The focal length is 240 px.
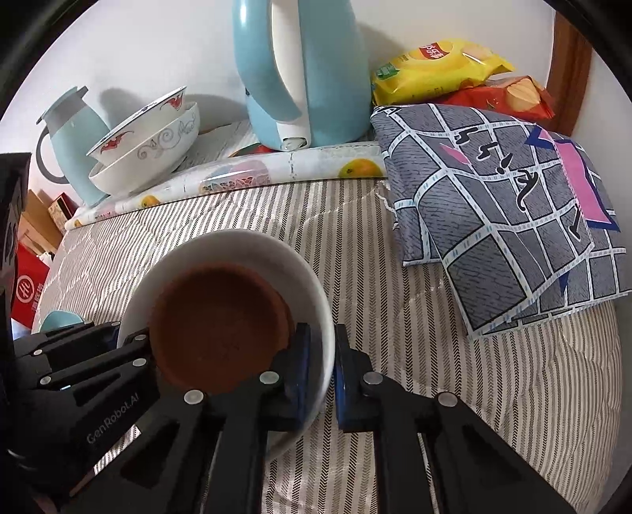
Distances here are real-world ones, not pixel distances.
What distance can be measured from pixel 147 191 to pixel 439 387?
0.356 meters

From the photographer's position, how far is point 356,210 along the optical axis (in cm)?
19.8

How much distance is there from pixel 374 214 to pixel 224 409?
0.574 feet

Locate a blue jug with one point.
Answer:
[75, 135]

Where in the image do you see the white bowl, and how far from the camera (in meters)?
(245, 249), 0.133 meters

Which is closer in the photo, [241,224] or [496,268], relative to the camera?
[496,268]

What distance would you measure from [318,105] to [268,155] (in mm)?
68

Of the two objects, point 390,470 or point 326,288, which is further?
point 326,288

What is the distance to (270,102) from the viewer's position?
0.508ft

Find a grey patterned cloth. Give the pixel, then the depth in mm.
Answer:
[510,210], 129 mm

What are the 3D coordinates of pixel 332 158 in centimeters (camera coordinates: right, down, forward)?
(1.0, -9.6, 19.7)

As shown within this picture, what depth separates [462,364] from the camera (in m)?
0.128

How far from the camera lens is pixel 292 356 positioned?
0.091 metres

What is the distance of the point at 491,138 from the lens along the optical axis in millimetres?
137

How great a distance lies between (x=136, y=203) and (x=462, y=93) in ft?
1.363

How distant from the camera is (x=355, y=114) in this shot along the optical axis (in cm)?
21.3

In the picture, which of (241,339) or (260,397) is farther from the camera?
(241,339)

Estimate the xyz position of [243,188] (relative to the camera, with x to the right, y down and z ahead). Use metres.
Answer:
(-0.078, -0.081, 0.226)

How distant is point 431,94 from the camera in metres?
0.199

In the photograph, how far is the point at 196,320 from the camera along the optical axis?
0.116 metres

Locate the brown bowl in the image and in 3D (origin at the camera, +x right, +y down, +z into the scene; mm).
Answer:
(217,328), at (-55, 32, 119)
